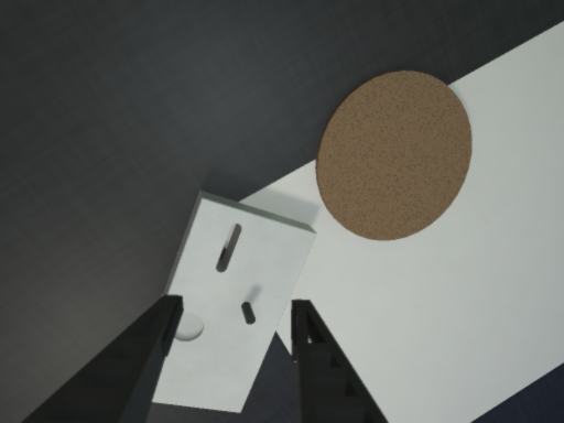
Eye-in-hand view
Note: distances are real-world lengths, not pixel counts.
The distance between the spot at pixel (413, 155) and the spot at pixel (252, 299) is 130 mm.
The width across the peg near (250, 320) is 6 mm.
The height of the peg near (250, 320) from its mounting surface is 15 mm.
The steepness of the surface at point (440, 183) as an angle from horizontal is 0°.
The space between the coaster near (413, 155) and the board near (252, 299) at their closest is 15 mm.
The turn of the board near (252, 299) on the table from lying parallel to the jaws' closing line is 70°.
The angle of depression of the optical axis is 67°.
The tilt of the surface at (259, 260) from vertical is 90°.
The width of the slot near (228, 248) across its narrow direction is 6 mm.
